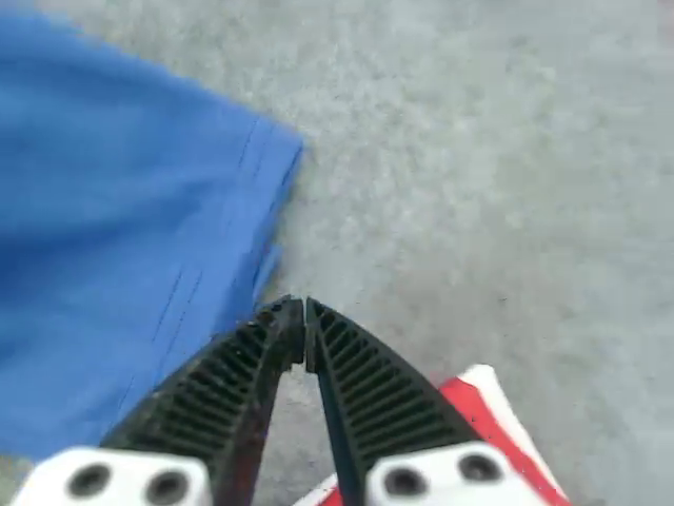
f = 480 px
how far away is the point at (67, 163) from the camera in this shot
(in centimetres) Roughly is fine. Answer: 18 centimetres
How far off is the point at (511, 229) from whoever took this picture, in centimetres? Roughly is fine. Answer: 24 centimetres
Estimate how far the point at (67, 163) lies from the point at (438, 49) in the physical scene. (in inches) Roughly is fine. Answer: 6 inches
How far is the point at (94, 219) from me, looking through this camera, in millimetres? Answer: 186 millimetres
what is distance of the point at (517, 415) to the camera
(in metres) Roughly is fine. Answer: 0.25 metres
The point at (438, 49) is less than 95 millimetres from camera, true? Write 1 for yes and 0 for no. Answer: 0
